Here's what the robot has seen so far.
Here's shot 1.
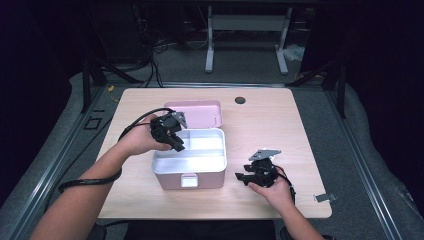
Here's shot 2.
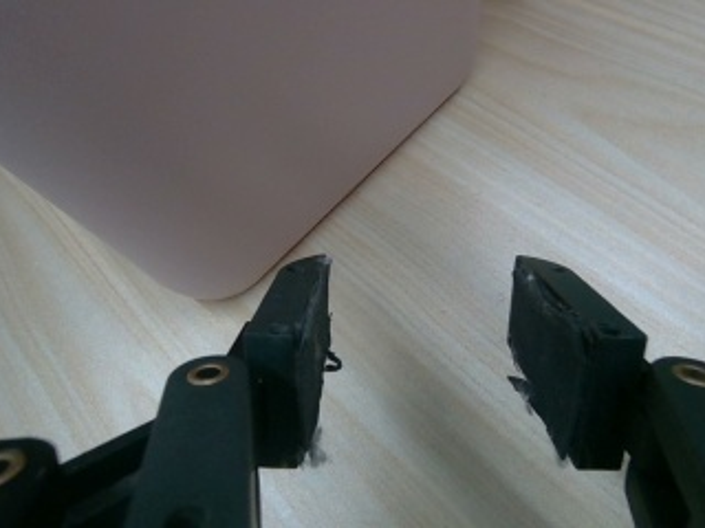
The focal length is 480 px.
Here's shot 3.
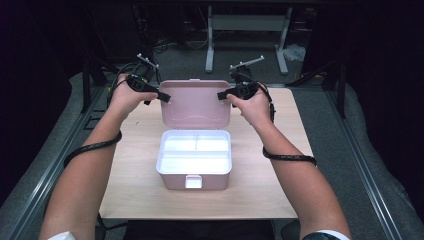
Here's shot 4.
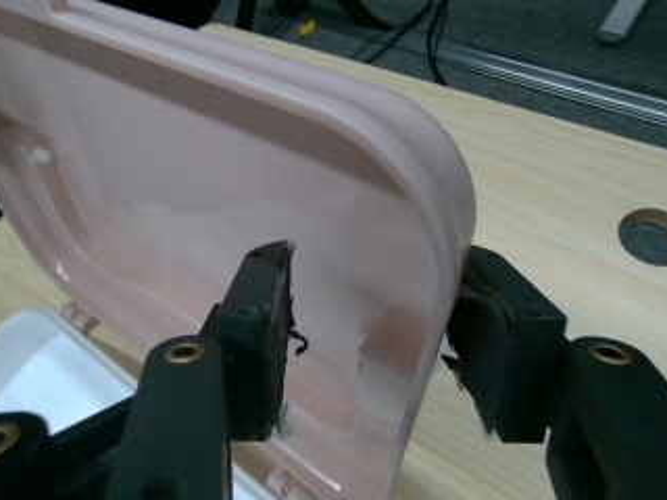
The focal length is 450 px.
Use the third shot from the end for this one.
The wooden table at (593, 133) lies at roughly 6.5 inches from the camera.
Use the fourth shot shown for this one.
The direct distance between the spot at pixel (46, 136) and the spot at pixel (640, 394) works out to 8.9 inches.
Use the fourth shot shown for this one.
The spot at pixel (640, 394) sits 2.3 inches from the camera.
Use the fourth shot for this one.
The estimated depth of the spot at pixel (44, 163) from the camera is 8.0 inches.
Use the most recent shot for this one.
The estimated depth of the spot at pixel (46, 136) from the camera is 7.8 inches.
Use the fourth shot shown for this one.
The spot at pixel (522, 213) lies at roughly 14.2 inches from the camera.
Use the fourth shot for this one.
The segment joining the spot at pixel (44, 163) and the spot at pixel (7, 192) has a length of 0.9 inches.
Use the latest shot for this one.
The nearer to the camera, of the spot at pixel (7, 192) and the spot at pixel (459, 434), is the spot at pixel (7, 192).
